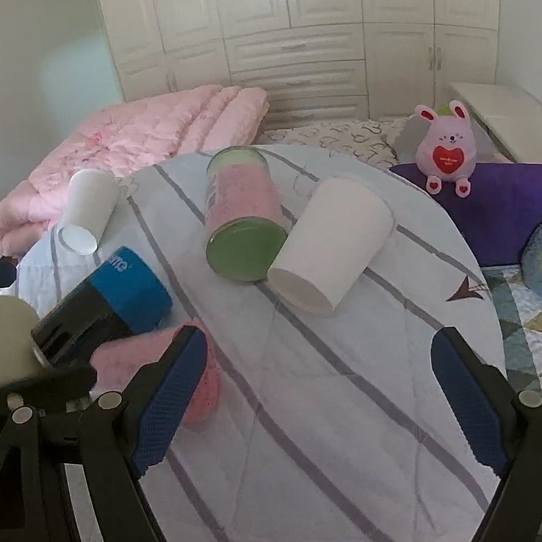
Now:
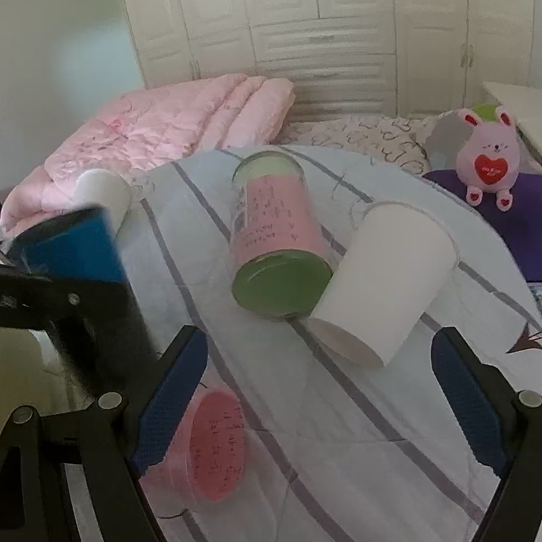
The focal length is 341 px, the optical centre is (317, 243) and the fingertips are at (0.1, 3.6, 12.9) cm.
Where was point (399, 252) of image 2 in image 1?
[338, 214]
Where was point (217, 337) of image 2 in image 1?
[195, 299]
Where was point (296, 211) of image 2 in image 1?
[258, 190]
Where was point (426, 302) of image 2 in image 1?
[367, 257]
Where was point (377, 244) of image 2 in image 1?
[321, 209]
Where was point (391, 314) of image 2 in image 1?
[337, 267]
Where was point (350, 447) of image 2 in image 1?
[307, 380]
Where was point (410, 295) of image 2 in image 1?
[352, 251]
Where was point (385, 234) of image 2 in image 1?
[330, 202]
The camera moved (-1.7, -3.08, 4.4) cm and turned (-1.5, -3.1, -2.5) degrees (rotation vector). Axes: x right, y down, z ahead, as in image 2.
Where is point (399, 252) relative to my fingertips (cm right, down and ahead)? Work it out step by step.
Same point in image 1: (338, 214)
Lens distortion: small
With the camera's turn undone = (338, 214) rotated by (1.5, 3.1, 2.5) degrees = (358, 206)
Disparity in y = 206 - 252 = -46 px
Pixels from centre = 206 - 243 = -37 px
Depth = (focal length × move down - pixels from centre × move ahead) / disparity = (341 × (-3.08) - (-37) × 4.4) / (-46) = (-1050.28 - (-162.8)) / (-46) = -887.48 / (-46) = 19.3 cm
Right of the camera = (x - centre x) × depth / focal length = (399 - 317) × 19.3 / 341 = 4.6 cm
Down from the camera = (y - centre y) × depth / focal length = (252 - 243) × 19.3 / 341 = 0.5 cm
Offset = (right, down, depth) - fingertips = (4.6, 0.5, 19.3) - (0.1, 3.6, 12.9) = (4.5, -3.1, 6.4) cm
Between the fingers? no
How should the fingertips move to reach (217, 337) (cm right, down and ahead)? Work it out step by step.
Same point in image 1: (195, 299)
Lens distortion: small
With the camera's turn undone = (195, 299) rotated by (1.5, 3.1, 2.5) degrees = (214, 284)
Disparity in y = 284 - 337 = -53 px
Pixels from centre = 284 - 243 = 41 px
Depth = (focal length × move down - pixels from centre × move ahead) / disparity = (341 × (-3.08) - 41 × 4.4) / (-53) = (-1050.28 - 180.4) / (-53) = -1230.68 / (-53) = 23.2 cm
Right of the camera ≈ -7.2 cm
Down from the camera ≈ 6.8 cm
Offset = (right, down, depth) - fingertips = (-7.2, 6.8, 23.2) - (0.1, 3.6, 12.9) = (-7.3, 3.2, 10.3) cm
Between the fingers? no
